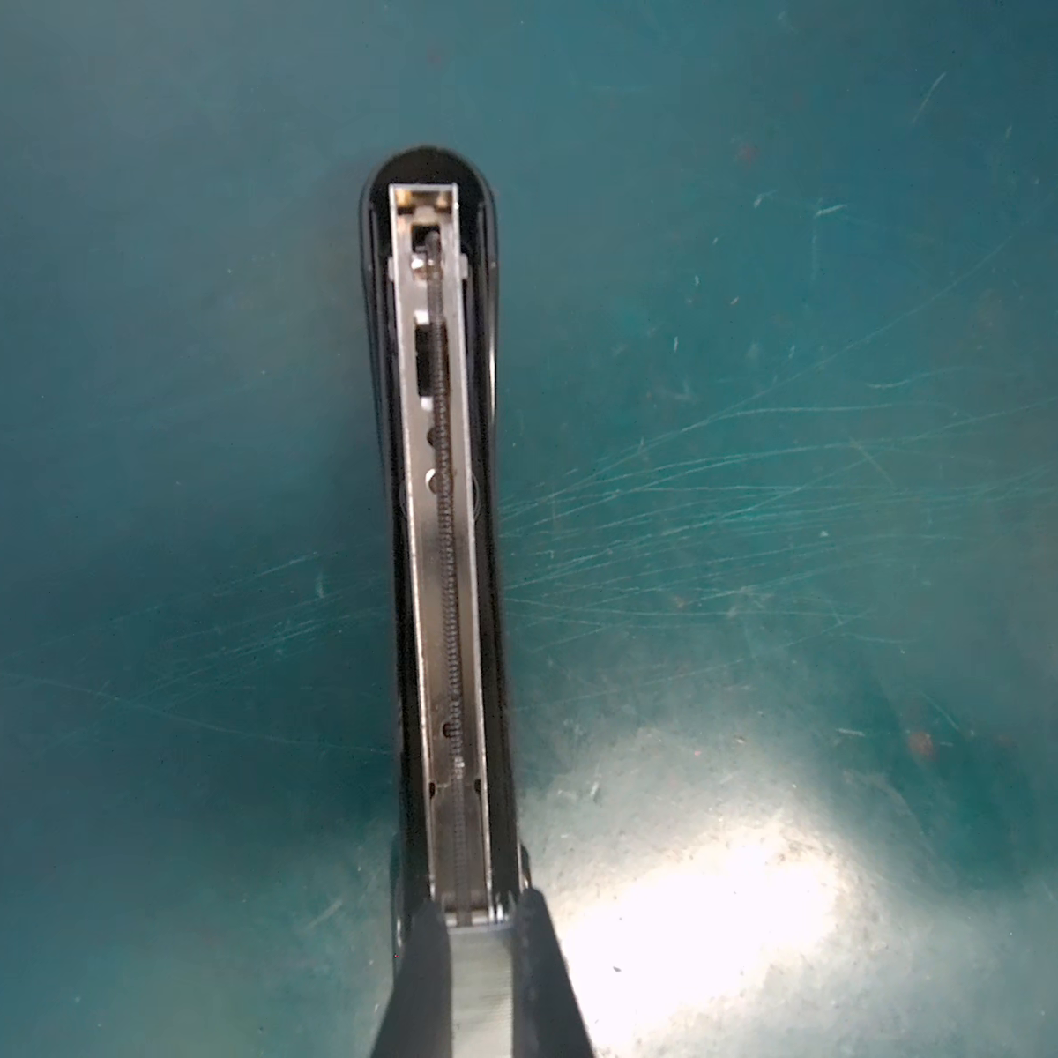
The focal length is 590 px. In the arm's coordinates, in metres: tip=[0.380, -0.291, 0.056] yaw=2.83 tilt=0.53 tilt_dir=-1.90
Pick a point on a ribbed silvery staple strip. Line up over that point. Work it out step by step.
Ribbed silvery staple strip: at (477, 984)
Where the gripper would land: (468, 860)
Error right in the image ≈ 0.002 m
Error up in the image ≈ -0.023 m
Image right, in the arm's axes = (cos(yaw), sin(yaw)) = (cos(2.83), sin(2.83)) = (-0.952, 0.307)
Image up, in the arm's axes = (-sin(yaw), cos(yaw)) = (-0.307, -0.952)
Move = error right · image right + error up · image up = 0.002 · (-0.952, 0.307) + (-0.023) · (-0.307, -0.952) = (0.005, 0.023) m
Target = tip + move = (0.380, -0.291) + (0.005, 0.023) = (0.385, -0.268) m
Length of the move = √(0.005² + 0.023²) = 0.024 m
Lined up before moving (within 0.02 m)? 0.024 ≥ 0.02, so no
